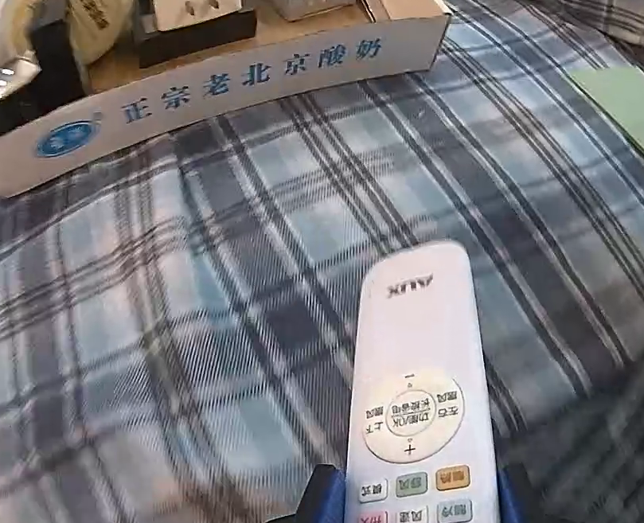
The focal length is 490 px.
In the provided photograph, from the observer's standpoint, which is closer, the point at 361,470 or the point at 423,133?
the point at 361,470

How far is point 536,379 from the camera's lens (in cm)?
16.4

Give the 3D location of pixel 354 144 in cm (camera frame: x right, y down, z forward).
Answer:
(1.4, -5.4, 22.2)

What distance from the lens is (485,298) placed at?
0.596 feet

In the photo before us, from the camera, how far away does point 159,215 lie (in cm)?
19.3

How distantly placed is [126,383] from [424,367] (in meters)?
0.106

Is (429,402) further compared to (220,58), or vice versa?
(220,58)

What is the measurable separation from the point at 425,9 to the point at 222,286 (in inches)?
7.05

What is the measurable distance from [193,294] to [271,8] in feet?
0.662

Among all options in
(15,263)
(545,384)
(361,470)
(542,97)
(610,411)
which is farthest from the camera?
(542,97)

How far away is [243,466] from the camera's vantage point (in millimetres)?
147

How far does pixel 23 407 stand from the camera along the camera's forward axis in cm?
15.7

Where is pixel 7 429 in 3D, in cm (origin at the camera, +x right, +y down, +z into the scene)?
(-12.5, 5.5, 15.2)

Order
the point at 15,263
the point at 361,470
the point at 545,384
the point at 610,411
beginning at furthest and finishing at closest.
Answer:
1. the point at 15,263
2. the point at 545,384
3. the point at 610,411
4. the point at 361,470

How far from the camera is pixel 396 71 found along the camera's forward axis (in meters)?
0.248

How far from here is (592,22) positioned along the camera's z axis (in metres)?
0.295

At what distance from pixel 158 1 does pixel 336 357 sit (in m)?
0.200

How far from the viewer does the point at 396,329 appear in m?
0.135

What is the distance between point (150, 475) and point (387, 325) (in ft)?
0.304

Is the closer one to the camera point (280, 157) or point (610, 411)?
point (610, 411)

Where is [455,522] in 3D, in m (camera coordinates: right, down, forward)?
(0.027, 0.056, 0.091)

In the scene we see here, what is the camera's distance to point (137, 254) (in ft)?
0.611

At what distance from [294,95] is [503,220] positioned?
12.0 cm
